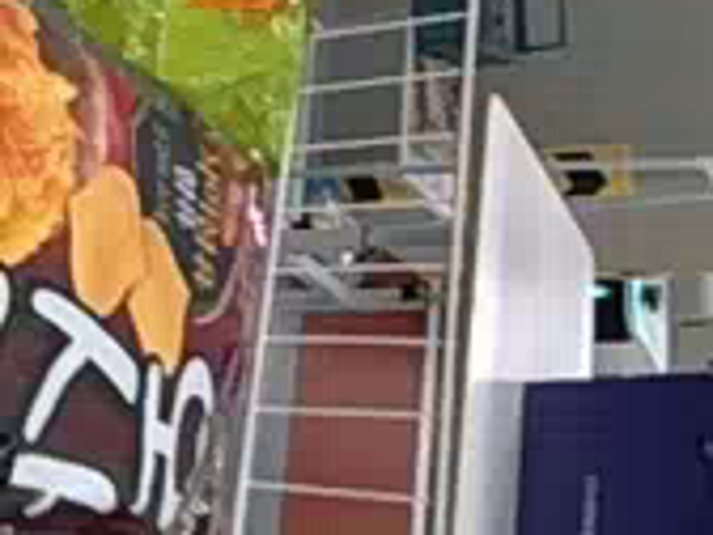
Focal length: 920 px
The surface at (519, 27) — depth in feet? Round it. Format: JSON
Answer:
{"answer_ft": 6}
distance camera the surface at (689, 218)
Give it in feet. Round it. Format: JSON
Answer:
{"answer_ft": 7}
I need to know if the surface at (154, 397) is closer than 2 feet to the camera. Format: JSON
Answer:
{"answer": true}
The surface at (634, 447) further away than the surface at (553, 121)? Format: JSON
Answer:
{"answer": false}
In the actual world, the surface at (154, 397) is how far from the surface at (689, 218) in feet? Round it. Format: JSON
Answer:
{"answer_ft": 7}
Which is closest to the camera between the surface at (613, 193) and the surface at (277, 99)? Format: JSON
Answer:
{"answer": "surface at (277, 99)"}
